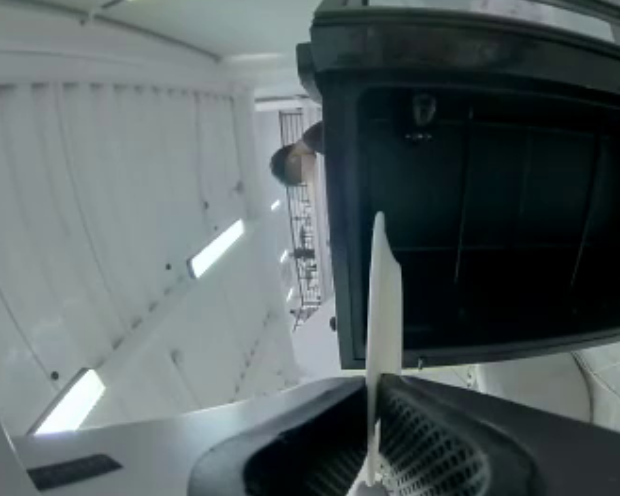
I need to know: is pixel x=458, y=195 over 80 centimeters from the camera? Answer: No.
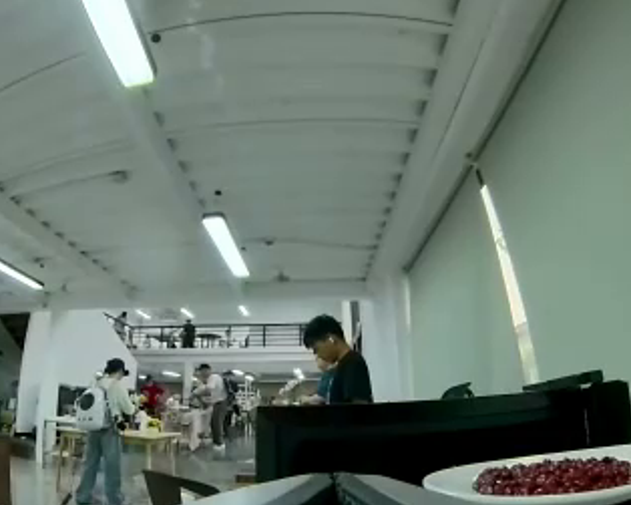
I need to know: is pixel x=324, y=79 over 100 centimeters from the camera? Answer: Yes.
